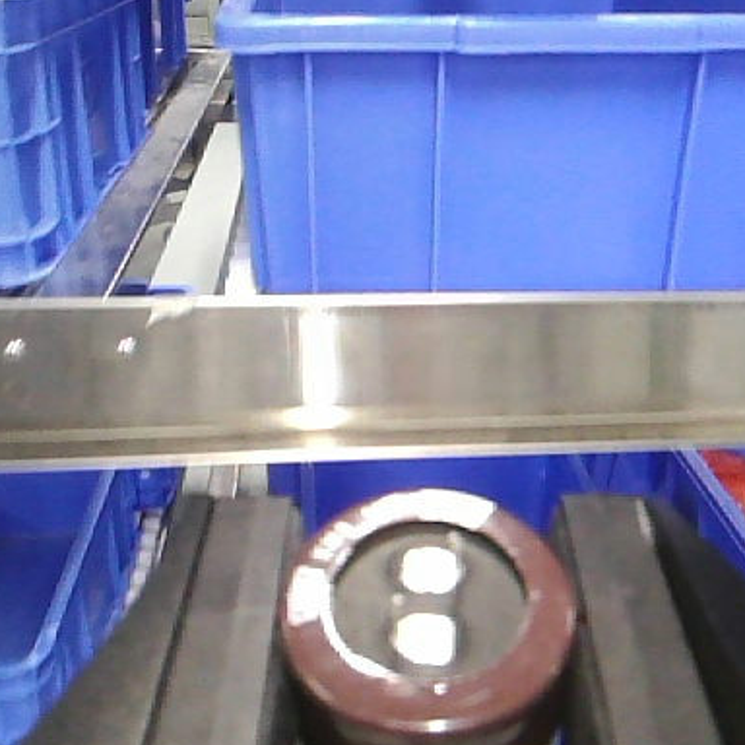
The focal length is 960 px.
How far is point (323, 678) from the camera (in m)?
0.081
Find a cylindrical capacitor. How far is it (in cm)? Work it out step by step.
Pixel: (427, 606)
Edge pixels: (284, 645), (571, 645)
Apparent size = 571 − 284 = 287 px
Actual size ≈ 2.5 cm
Depth = focal length × actual size ÷ apparent size = 960 × 2.5 ÷ 287 = 8.4 cm
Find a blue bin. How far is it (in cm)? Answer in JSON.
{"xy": [569, 121], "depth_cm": 51.0}
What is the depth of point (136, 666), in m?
0.079
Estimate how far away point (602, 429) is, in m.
0.549
